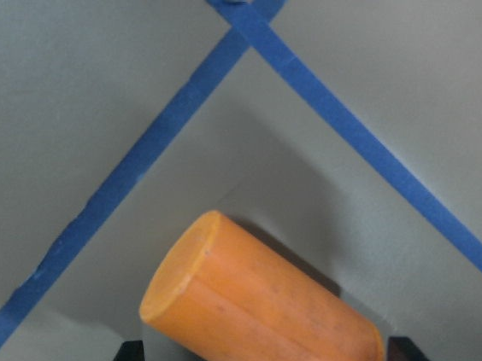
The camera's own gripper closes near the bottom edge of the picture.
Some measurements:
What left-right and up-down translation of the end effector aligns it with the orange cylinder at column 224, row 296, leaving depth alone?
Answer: 0.014m left; 0.032m up
